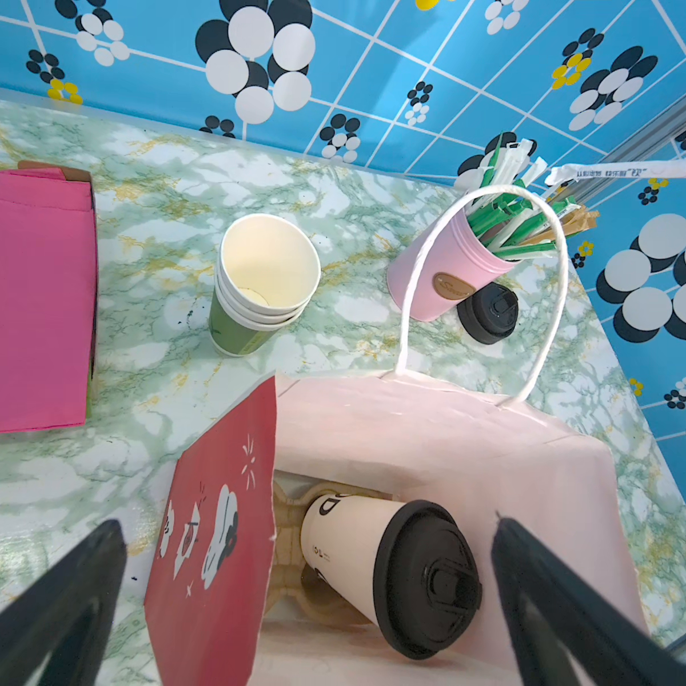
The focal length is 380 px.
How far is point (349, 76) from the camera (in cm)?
55.4
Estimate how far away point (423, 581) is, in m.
0.252
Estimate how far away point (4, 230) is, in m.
0.345
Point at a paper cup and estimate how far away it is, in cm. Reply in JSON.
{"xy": [269, 265], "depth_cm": 37.0}
